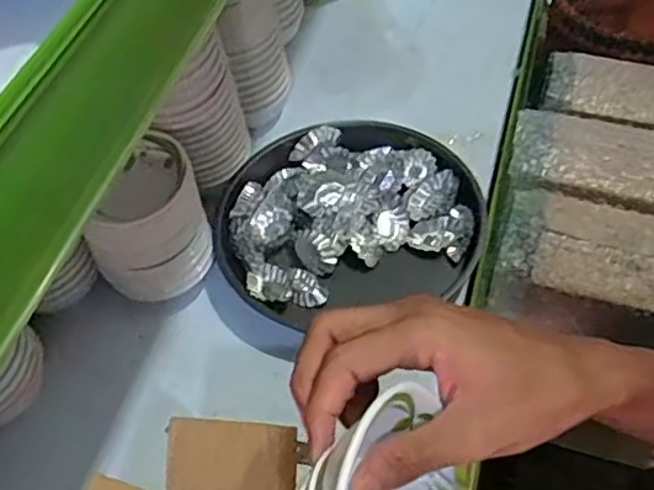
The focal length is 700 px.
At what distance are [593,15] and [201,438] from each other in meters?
0.76

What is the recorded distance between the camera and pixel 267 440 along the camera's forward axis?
38.8 cm

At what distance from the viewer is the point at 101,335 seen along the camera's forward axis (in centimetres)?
55.0

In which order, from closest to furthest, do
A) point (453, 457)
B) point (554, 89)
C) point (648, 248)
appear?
point (453, 457)
point (648, 248)
point (554, 89)

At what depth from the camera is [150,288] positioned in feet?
1.77

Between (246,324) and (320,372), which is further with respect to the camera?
(246,324)

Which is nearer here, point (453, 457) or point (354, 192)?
point (453, 457)

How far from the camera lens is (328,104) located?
0.75m

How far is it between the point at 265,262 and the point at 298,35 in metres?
0.29

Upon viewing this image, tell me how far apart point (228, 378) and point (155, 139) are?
0.617ft

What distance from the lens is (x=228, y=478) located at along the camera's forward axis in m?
0.39

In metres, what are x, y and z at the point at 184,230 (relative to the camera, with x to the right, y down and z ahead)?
(-0.107, -0.011, 0.527)

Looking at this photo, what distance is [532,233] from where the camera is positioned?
0.54m

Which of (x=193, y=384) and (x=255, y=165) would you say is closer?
(x=193, y=384)

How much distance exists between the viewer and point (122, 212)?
1.711 feet

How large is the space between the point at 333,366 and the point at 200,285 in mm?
315

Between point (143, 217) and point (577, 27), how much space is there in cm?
54.2

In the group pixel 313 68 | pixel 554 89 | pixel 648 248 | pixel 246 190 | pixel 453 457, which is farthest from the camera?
pixel 313 68

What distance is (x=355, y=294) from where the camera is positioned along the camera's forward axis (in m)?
0.56

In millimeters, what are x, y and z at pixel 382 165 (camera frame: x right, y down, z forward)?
(48, -69, 606)

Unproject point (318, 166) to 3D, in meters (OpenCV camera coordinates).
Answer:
(-0.008, -0.070, 0.619)

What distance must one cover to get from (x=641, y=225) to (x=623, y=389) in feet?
0.89

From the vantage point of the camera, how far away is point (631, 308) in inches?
20.20
